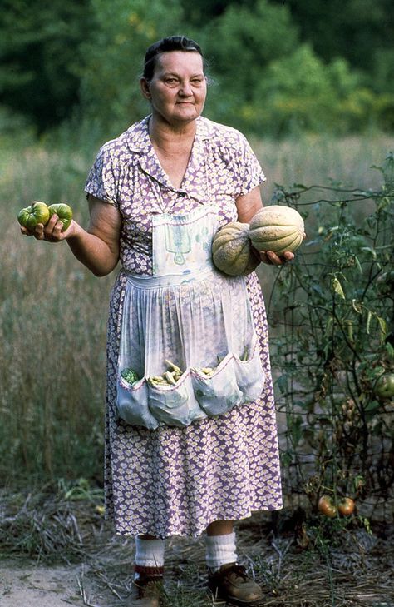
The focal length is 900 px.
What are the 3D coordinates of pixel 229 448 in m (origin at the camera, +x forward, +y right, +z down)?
(2.96, 0.11, 0.48)

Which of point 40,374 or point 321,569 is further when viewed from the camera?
point 40,374

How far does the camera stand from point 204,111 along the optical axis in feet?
49.8

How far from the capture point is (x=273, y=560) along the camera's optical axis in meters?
3.50

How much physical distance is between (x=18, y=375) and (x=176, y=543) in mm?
1198

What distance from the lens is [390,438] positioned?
3.57 meters

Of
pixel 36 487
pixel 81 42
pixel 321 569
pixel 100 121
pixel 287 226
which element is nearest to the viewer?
pixel 287 226

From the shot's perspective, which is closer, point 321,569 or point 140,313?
point 140,313

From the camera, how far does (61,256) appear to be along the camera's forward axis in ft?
20.6

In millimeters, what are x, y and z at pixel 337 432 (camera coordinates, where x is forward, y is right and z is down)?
(3506, 548, 501)

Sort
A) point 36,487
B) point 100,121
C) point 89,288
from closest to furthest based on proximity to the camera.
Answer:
point 36,487 → point 89,288 → point 100,121

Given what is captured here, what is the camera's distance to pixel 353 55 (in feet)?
92.8

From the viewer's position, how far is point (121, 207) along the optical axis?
9.48 ft

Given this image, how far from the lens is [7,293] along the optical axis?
5492mm

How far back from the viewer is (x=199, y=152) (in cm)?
294

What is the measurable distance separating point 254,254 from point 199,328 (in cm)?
29

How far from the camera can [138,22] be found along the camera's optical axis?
15.2m

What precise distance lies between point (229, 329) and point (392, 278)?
0.77 m

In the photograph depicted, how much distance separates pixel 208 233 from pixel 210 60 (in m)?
0.69

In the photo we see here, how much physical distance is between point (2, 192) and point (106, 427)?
585cm

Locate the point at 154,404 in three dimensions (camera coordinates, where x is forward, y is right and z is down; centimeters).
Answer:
(281, -13, 31)

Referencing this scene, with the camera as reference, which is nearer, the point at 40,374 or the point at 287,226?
the point at 287,226

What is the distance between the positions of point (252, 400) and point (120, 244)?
0.68m
